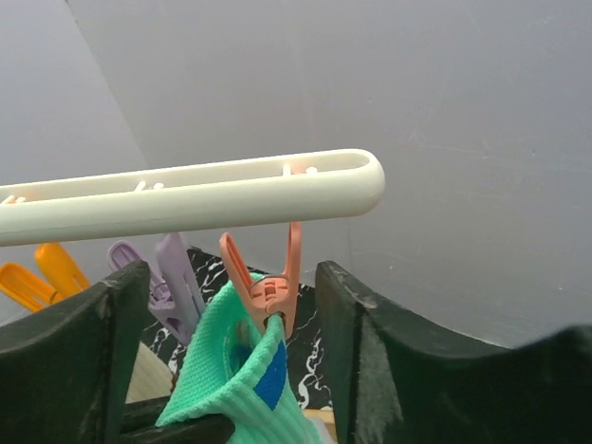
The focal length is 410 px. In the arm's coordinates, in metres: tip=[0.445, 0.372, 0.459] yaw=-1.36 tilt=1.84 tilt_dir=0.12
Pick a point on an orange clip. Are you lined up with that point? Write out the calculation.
Orange clip: at (269, 294)
Going straight down, the gripper lands at: (261, 339)
Error right in the picture ≈ 0.007 m
Error up in the picture ≈ 0.016 m
Picture right, in the arm's axes = (cos(yaw), sin(yaw)) = (cos(-1.36), sin(-1.36)) = (0.209, -0.978)
Picture up, in the arm's axes = (-sin(yaw), cos(yaw)) = (0.978, 0.209)
Move = error right × picture right + error up × picture up = 0.007 × (0.209, -0.978) + 0.016 × (0.978, 0.209) = (0.017, -0.004) m
Target = tip + move = (0.445, 0.372) + (0.017, -0.004) = (0.462, 0.368) m
Distance to move = √(0.017² + (-0.004)²) = 0.017 m
Lined up (within 0.02 m)? 0.017 < 0.02, so yes
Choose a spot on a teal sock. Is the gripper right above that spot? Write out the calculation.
Teal sock: at (232, 384)
Going straight down, the gripper lands at: (261, 339)
Error right in the picture ≈ -0.012 m
Error up in the picture ≈ -0.018 m
Picture right, in the arm's axes = (cos(yaw), sin(yaw)) = (cos(-1.36), sin(-1.36)) = (0.209, -0.978)
Picture up, in the arm's axes = (-sin(yaw), cos(yaw)) = (0.978, 0.209)
Move = error right × picture right + error up × picture up = -0.012 × (0.209, -0.978) + (-0.018) × (0.978, 0.209) = (-0.020, 0.008) m
Target = tip + move = (0.445, 0.372) + (-0.020, 0.008) = (0.425, 0.380) m
Distance to move = √((-0.020)² + 0.008²) = 0.022 m
Lined up (within 0.02 m)? 0.022 ≥ 0.02, so no
